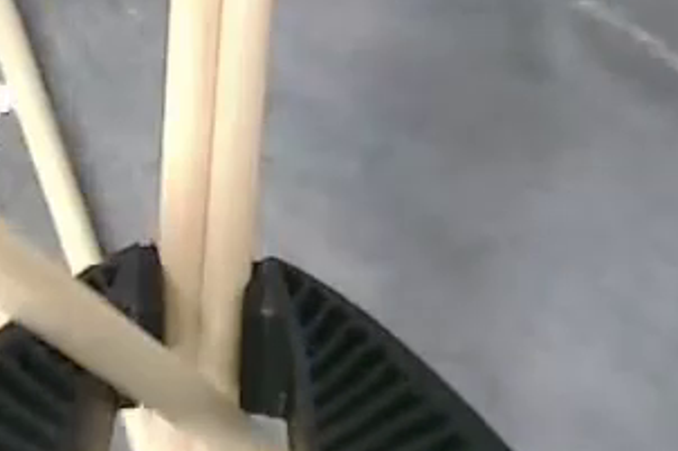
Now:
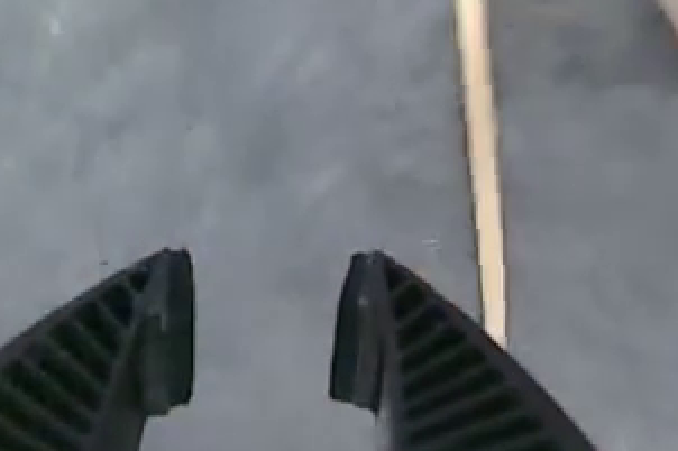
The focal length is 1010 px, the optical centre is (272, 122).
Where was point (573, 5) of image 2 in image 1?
out of view
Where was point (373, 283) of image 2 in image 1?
on the gripper
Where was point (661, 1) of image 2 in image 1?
out of view
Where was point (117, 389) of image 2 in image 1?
on the gripper
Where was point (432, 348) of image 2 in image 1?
on the gripper
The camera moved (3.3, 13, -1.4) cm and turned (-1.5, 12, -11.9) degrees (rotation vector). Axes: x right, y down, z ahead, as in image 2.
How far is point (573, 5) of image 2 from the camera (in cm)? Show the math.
Same point in image 1: out of view, so can't triangulate
Depth by eye ~ 22.7 cm
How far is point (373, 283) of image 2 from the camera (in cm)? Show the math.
Same point in image 1: it moves with the camera, so can't triangulate
Depth by eye ~ 12.4 cm
